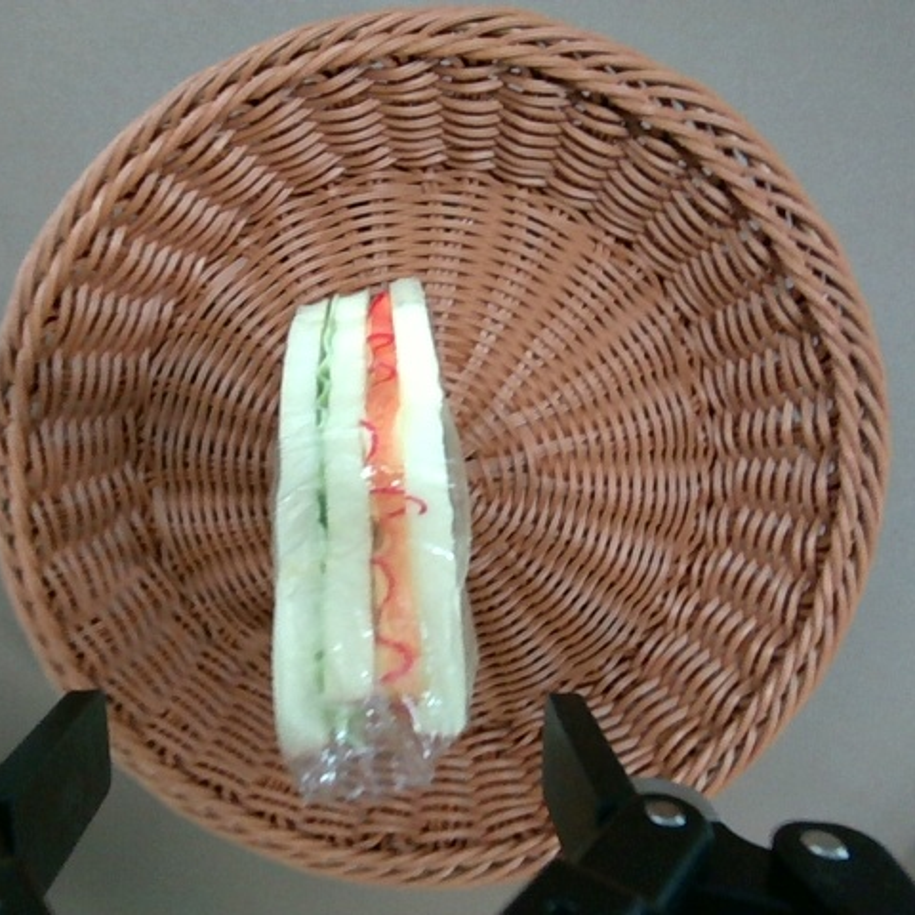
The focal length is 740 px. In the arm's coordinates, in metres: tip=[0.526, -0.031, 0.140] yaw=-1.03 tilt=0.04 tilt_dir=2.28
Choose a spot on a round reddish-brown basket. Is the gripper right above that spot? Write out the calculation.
Round reddish-brown basket: at (662, 363)
Going straight down, the gripper lands at: (338, 672)
Error right in the image ≈ 0.109 m
Error up in the image ≈ 0.070 m
Image right, in the arm's axes = (cos(yaw), sin(yaw)) = (cos(-1.03), sin(-1.03)) = (0.515, -0.857)
Image up, in the arm's axes = (-sin(yaw), cos(yaw)) = (0.857, 0.515)
Move = error right * image right + error up * image up = 0.109 * (0.515, -0.857) + 0.070 * (0.857, 0.515) = (0.116, -0.057) m
Target = tip + move = (0.526, -0.031) + (0.116, -0.057) = (0.642, -0.088) m
Distance to move = sqrt(0.116^2 + (-0.057)^2) = 0.129 m
Lined up (within 0.02 m)? 0.129 >= 0.02, so no
